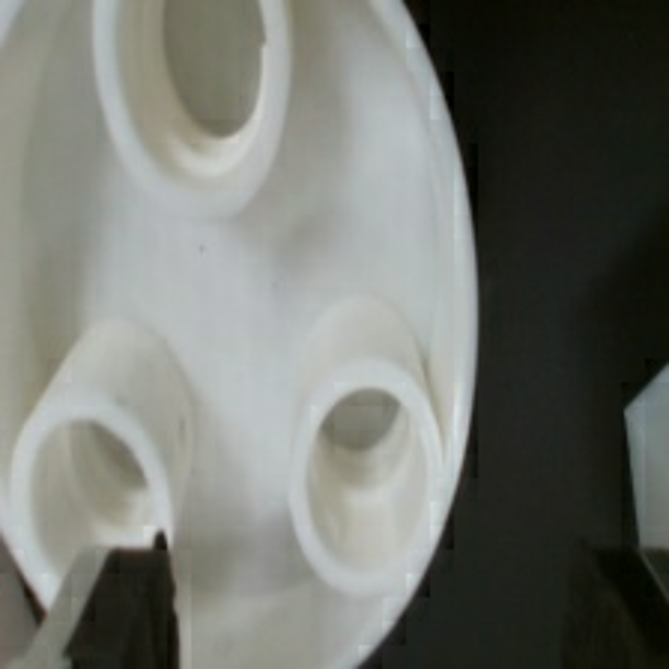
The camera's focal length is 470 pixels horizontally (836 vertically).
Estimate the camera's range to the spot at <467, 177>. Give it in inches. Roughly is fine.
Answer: Roughly 5 inches.
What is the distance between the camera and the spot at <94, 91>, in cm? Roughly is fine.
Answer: Maybe 10 centimeters.
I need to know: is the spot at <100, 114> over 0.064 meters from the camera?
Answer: Yes
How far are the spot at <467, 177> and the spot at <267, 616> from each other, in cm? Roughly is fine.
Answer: Around 8 centimeters.
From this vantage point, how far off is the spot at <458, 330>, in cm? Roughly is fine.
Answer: That's 10 centimeters.
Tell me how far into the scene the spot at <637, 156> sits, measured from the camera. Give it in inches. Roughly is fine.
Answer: Looks like 5 inches.
